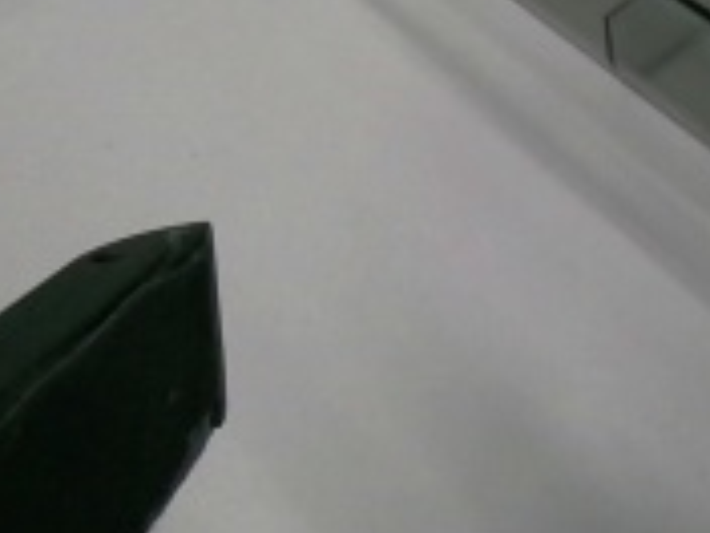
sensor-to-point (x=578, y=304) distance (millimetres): 161
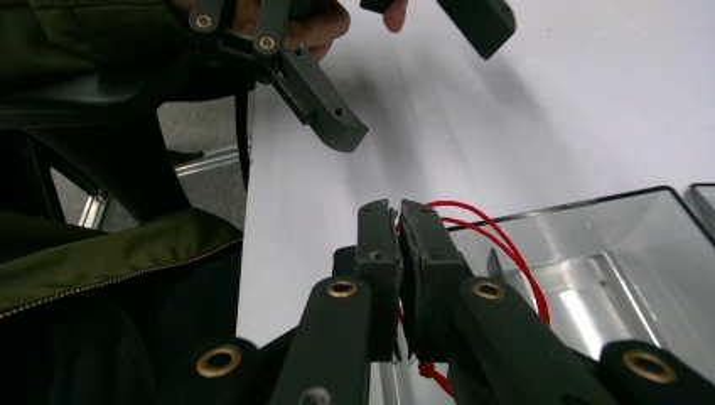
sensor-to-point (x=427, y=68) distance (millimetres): 261
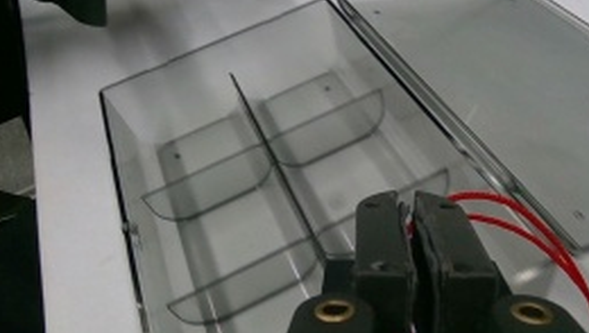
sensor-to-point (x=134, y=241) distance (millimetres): 183
